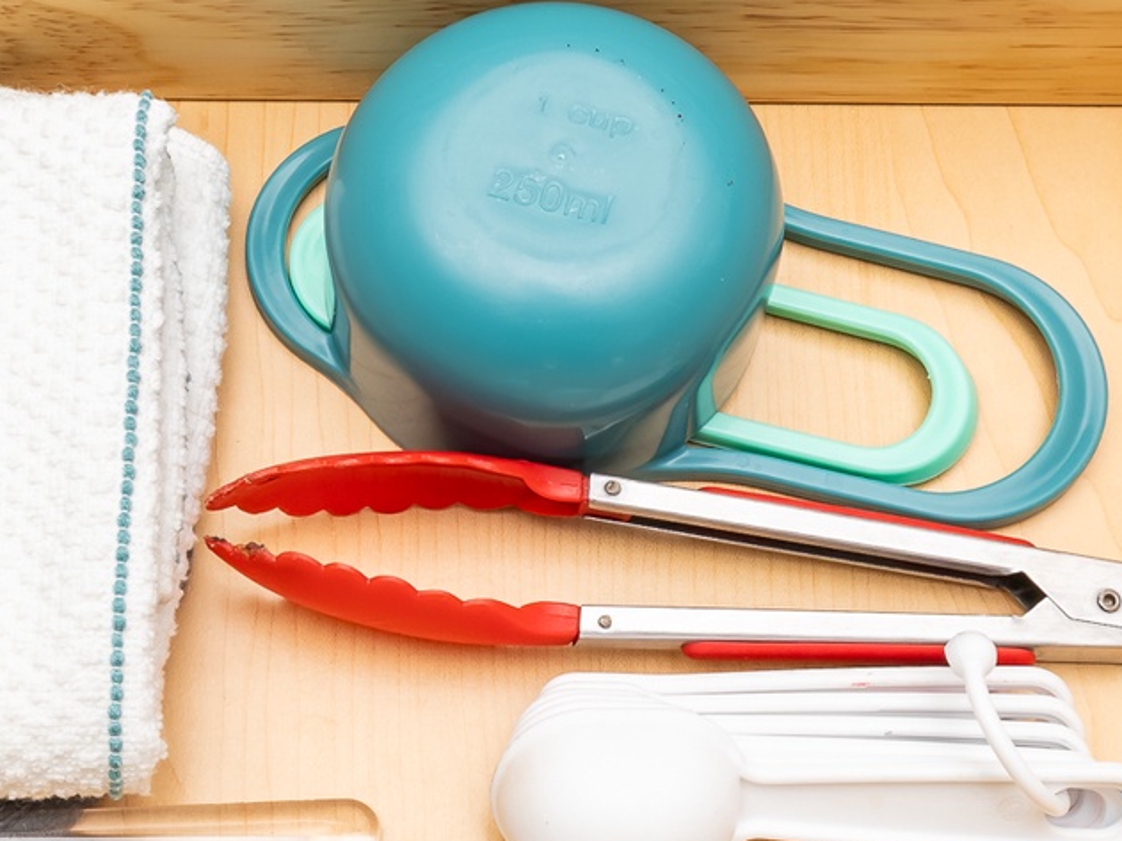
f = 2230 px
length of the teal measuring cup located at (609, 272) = 15 cm.
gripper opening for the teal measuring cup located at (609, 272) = 8 cm.
